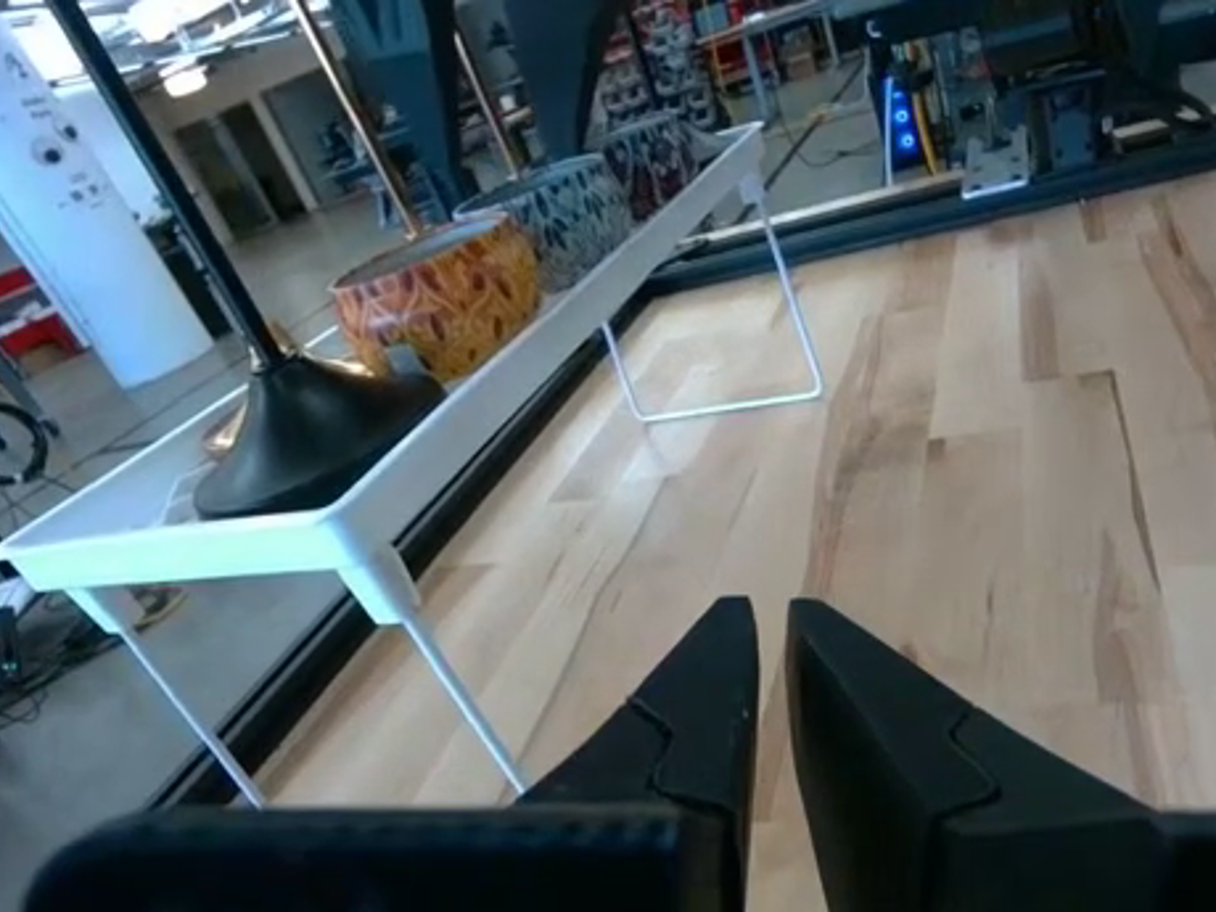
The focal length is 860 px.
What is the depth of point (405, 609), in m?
0.199
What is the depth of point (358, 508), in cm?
18.7
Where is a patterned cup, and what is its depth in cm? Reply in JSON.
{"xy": [440, 294], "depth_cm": 24.9}
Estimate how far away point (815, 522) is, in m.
0.409
